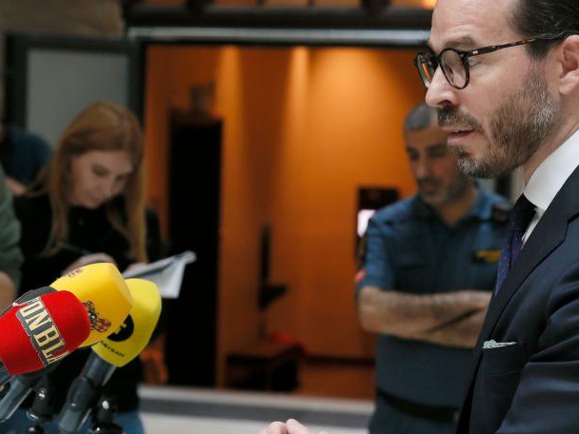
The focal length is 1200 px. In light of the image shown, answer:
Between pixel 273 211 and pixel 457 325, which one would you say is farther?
pixel 273 211

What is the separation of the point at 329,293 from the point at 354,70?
8.20 ft

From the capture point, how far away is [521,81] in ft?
5.04

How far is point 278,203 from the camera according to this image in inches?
533

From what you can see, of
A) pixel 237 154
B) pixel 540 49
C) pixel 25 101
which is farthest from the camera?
pixel 237 154

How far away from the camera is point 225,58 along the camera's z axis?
40.3 feet

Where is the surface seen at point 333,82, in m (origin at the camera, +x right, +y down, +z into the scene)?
(0.49, -1.51, 13.65)

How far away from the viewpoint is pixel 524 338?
147 cm

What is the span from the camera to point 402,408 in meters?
3.25

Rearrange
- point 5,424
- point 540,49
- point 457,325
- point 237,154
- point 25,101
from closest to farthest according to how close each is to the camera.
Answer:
1. point 540,49
2. point 5,424
3. point 457,325
4. point 25,101
5. point 237,154

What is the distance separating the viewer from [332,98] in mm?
13652

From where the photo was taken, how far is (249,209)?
13.0 m

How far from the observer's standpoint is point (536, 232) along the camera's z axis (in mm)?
1533

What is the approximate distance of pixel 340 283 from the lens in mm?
13199

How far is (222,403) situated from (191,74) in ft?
15.1

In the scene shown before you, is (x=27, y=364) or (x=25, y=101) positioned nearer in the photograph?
(x=27, y=364)

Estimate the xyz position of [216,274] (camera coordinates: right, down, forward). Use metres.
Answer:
(-0.64, 0.51, 10.58)

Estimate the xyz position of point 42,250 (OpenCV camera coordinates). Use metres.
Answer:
(-0.67, 0.09, 3.23)

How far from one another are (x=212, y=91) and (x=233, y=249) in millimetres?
1645

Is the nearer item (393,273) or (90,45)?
(393,273)

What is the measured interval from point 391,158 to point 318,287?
5.37 ft

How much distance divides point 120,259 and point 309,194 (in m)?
10.3

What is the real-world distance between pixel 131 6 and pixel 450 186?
6.21 m
